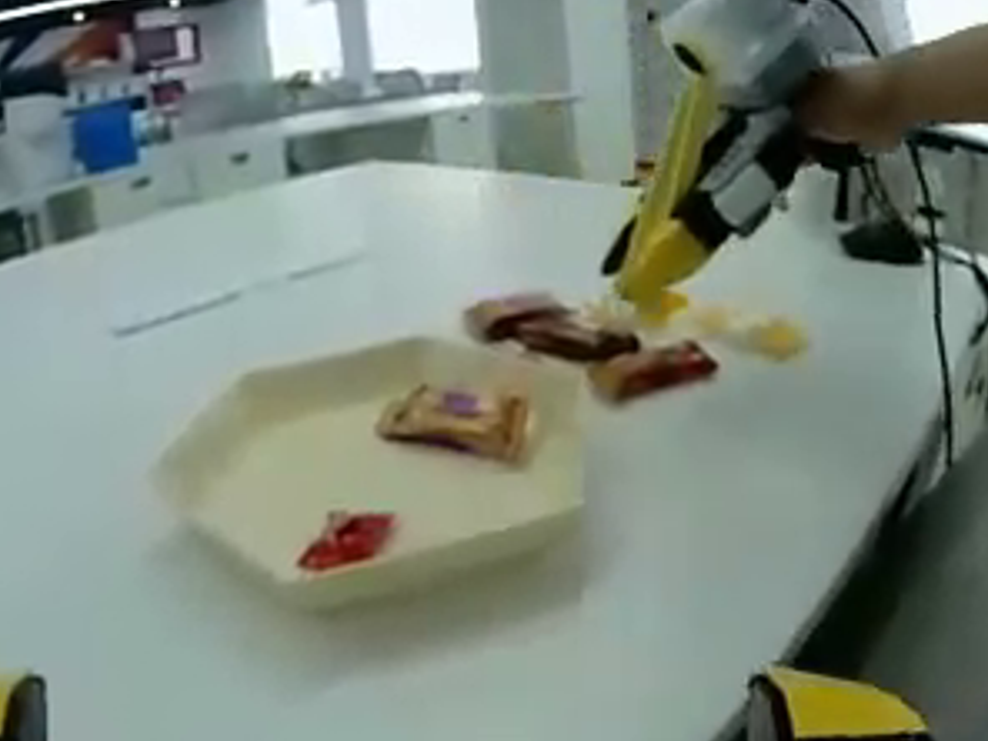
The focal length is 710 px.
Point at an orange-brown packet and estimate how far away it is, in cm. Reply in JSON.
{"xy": [458, 422], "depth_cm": 36.2}
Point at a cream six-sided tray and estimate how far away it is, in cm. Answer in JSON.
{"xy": [268, 442], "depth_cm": 39.1}
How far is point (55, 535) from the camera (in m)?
0.335
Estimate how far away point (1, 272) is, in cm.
98.0
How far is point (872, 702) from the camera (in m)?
0.083
